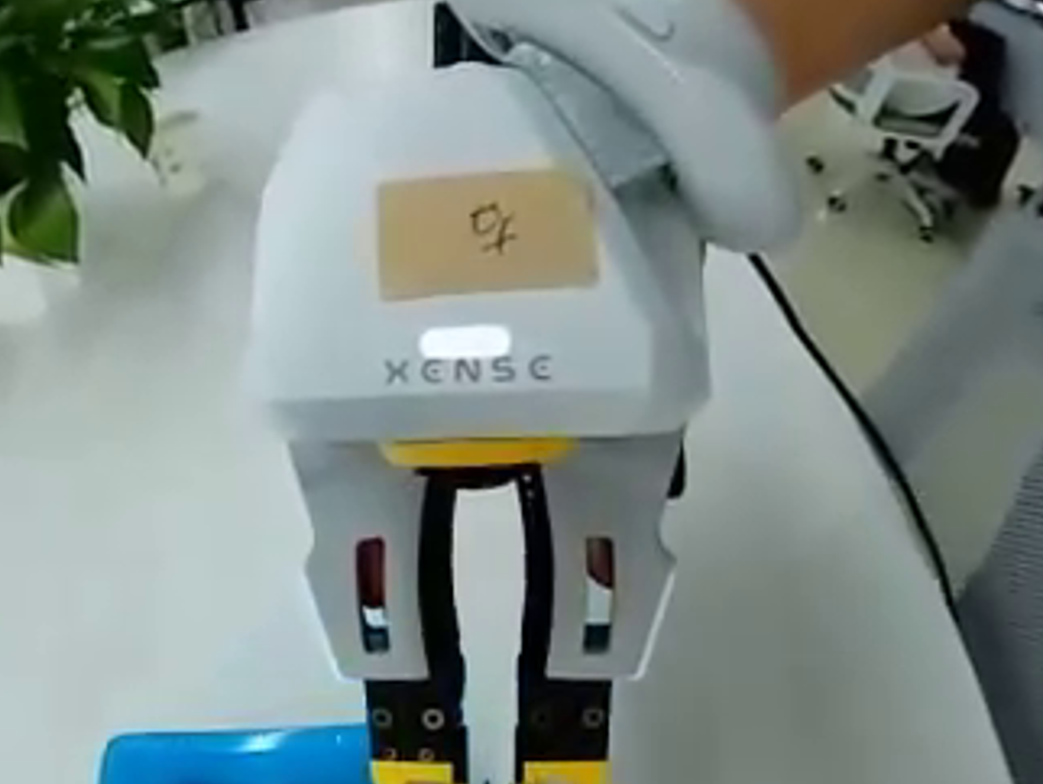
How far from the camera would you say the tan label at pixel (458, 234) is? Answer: Relative to the camera, the tan label at pixel (458, 234) sits at a depth of 0.077 m.
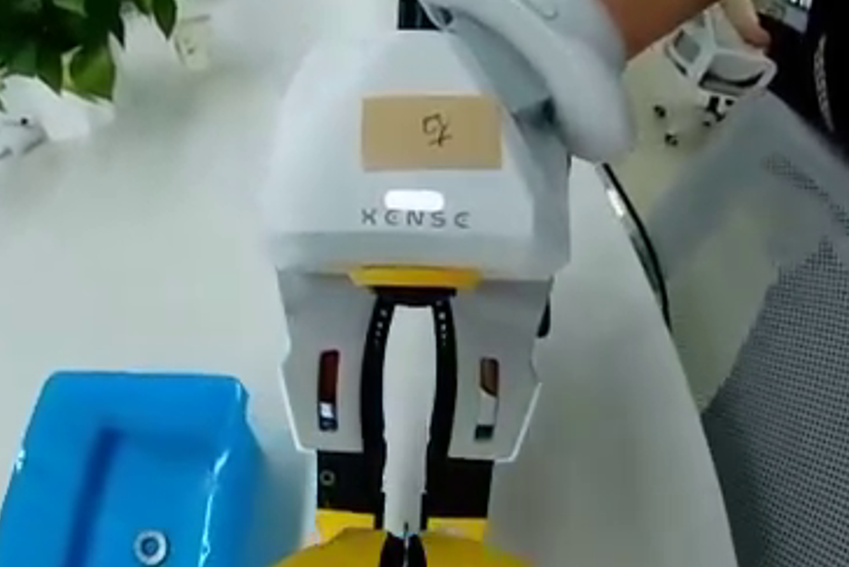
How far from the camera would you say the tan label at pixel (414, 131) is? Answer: Relative to the camera, the tan label at pixel (414, 131) sits at a depth of 0.086 m.
